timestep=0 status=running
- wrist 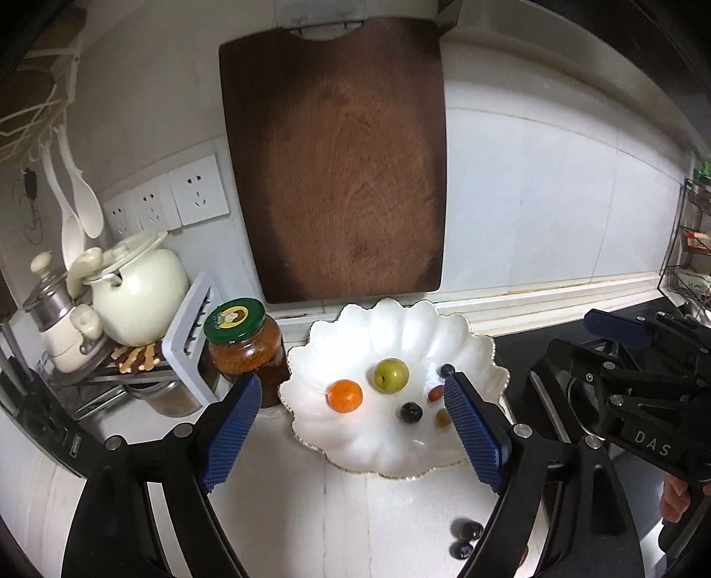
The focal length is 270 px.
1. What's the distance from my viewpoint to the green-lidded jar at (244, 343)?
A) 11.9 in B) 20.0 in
A
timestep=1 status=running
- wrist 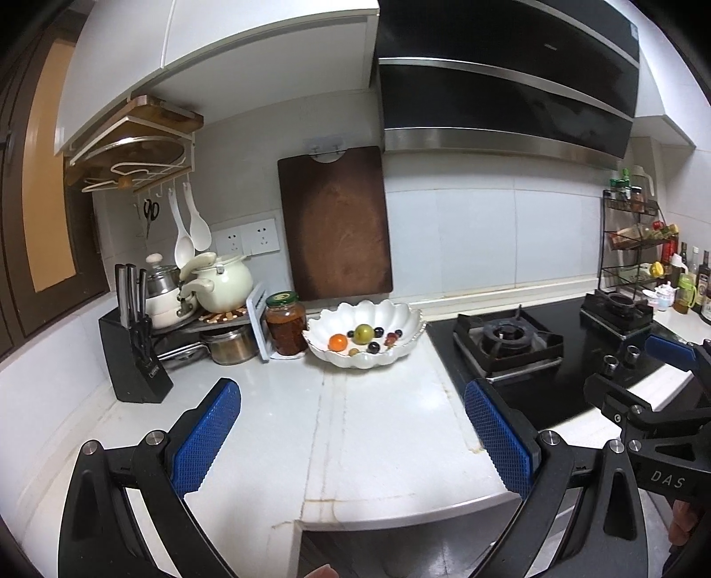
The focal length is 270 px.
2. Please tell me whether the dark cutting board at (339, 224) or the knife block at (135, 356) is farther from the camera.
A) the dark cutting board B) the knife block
A
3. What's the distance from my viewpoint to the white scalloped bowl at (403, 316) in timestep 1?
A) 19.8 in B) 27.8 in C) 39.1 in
B
